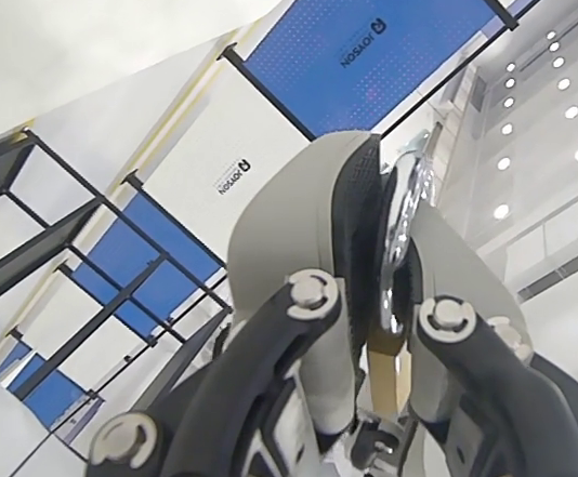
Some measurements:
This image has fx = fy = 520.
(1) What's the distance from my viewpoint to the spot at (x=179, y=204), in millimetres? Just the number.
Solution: 4989
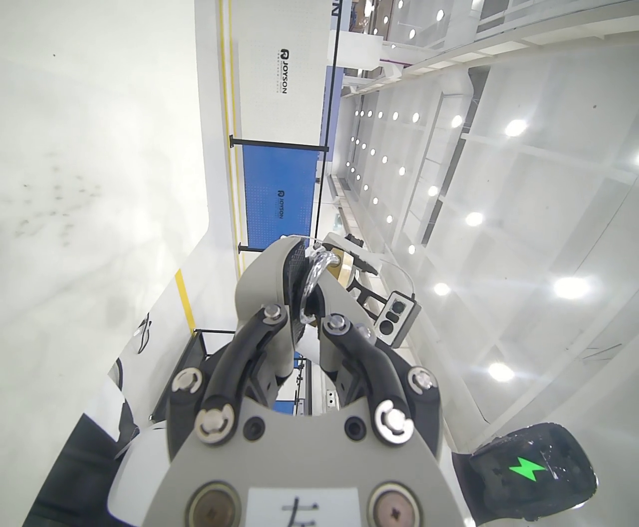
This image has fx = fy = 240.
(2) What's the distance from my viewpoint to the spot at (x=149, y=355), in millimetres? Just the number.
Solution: 1623
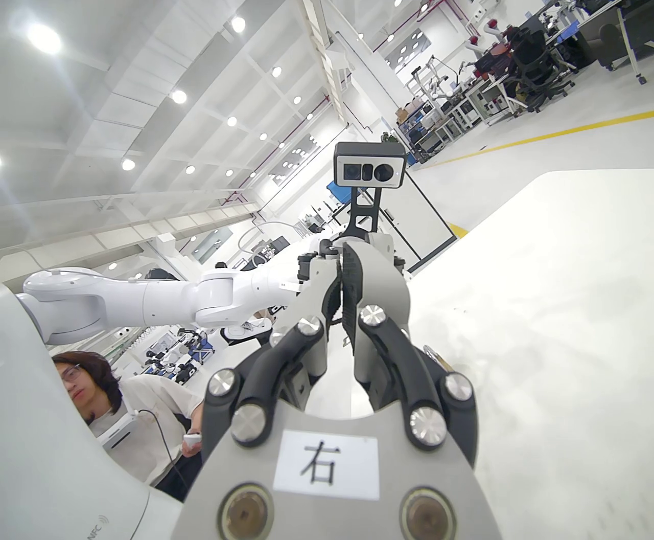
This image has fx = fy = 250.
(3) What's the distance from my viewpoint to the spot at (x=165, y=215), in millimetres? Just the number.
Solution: 4930
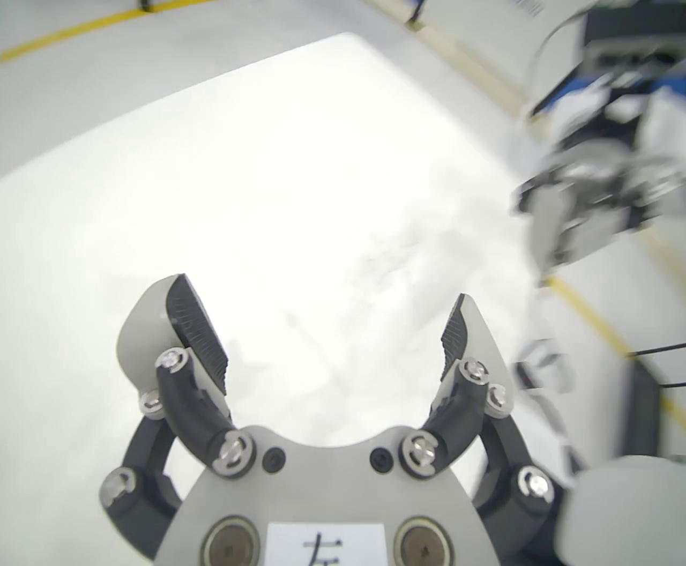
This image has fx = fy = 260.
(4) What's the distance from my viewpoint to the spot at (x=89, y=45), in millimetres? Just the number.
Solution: 1172
